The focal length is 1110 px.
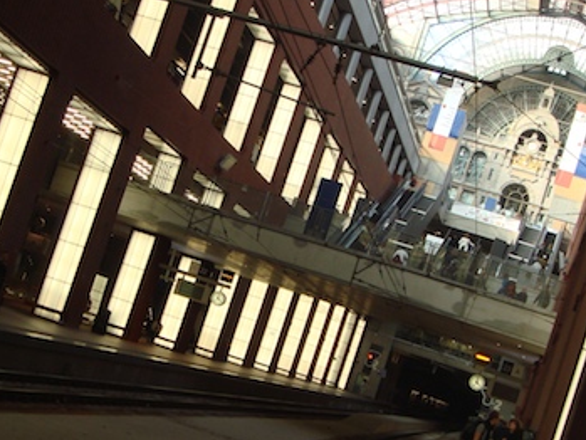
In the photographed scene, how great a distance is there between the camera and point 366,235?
3477 cm

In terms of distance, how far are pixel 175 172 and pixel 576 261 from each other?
1381cm

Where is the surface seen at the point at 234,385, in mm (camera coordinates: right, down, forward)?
(-2028, 5708, 37967)

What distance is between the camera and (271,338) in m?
55.7

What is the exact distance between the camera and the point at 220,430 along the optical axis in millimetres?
24895

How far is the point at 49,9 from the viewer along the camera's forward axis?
25.4m

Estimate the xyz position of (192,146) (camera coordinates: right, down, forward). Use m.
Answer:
(-3.40, -2.46, 37.50)

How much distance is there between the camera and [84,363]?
84.3ft

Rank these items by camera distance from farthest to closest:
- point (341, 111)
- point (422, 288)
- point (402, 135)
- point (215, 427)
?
point (402, 135), point (341, 111), point (422, 288), point (215, 427)

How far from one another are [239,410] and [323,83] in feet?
63.9

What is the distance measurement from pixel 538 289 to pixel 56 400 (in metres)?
18.2

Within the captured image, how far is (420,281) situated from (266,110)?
44.4 ft

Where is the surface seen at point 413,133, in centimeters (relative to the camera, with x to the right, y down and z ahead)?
(848, -605, 7866)

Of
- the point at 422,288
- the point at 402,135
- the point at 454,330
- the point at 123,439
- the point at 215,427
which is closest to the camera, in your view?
the point at 123,439

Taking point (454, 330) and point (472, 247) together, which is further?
point (454, 330)

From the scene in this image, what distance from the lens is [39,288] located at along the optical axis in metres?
31.2

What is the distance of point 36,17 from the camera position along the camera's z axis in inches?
978

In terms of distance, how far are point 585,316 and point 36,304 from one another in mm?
18749

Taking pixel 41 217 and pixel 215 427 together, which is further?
pixel 41 217

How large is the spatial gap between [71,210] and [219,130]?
11.7 metres

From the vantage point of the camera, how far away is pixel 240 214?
35821mm

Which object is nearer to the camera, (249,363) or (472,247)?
(472,247)

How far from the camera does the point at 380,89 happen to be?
61920 millimetres
